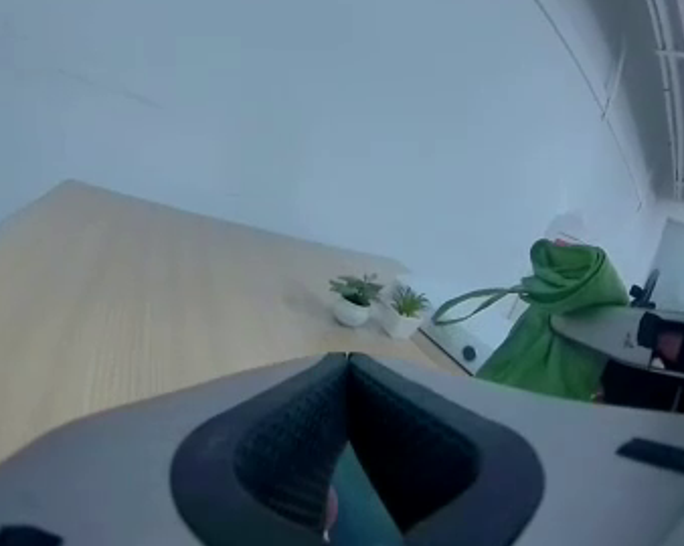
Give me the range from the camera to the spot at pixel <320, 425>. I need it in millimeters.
The camera is 98 mm from the spot at pixel <320, 425>.
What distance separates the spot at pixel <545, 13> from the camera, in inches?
The spot at pixel <545, 13> sits about 40.5 in away.
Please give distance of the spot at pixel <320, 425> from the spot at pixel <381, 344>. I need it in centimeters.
My estimate is 41.9 cm.
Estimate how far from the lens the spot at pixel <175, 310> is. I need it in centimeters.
Somewhere near 36.8 cm.
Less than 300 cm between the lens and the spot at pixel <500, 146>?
yes
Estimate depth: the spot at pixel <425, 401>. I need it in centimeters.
It's roughly 8.3 cm from the lens.
